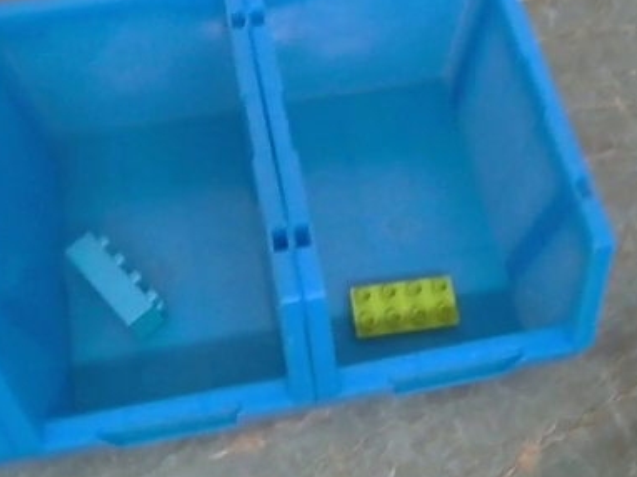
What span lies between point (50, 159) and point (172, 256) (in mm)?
105

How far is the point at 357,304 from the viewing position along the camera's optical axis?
1.311 feet

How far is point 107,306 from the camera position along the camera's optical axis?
0.409 metres

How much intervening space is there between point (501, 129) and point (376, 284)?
0.121 metres

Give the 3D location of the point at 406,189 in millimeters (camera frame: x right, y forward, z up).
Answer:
(59, 449, 33)

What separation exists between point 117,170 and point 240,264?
0.110 m

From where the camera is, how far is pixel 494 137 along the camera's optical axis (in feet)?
1.351

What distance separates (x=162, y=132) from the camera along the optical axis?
46.4 cm

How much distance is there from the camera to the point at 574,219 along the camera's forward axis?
32.7 centimetres

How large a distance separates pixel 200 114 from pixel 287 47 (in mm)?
82

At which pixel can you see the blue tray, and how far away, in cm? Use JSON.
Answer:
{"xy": [279, 235], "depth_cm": 31.4}

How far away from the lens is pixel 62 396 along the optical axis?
367 mm

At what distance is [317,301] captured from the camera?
0.981 ft

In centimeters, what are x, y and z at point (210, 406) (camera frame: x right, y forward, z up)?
(-5.5, 33.0, -8.6)

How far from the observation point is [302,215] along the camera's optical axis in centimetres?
31.5

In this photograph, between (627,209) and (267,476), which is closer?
(267,476)

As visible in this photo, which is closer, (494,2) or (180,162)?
(494,2)

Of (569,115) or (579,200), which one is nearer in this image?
(579,200)
